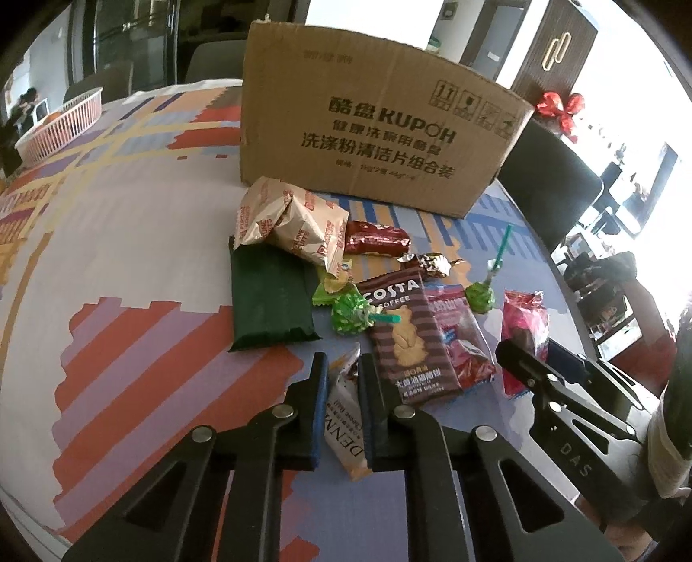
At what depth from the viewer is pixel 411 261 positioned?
18.3 centimetres

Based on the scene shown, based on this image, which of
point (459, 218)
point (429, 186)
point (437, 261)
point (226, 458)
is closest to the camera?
point (226, 458)

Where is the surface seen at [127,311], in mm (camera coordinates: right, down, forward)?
(-147, 12, 137)

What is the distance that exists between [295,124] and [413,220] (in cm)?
14.0

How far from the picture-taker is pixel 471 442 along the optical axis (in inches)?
2.49

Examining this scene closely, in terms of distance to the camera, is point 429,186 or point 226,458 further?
point 429,186

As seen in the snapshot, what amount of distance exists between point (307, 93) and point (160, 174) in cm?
18.3

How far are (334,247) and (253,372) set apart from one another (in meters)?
0.092

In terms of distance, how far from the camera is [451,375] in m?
0.138

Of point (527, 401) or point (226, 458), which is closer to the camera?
point (226, 458)

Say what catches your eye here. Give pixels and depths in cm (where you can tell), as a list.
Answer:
- cardboard box (368,117): 16.7 cm
- dark green pack (268,303): 15.4 cm
- patterned tablecloth (130,242): 16.4 cm
- brown Costa biscuit pack (407,342): 15.3 cm
- white snack packet (346,415): 11.3 cm
- pink plastic basket (61,126)

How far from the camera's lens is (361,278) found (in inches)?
7.54

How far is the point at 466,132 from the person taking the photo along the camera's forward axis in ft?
0.559

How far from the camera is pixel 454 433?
70mm

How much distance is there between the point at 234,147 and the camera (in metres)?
0.260

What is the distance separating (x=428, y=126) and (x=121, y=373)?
276 mm

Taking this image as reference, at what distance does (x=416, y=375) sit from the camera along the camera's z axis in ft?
0.468

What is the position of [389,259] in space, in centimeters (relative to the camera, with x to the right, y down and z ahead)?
(3.6, -2.8, 20.6)
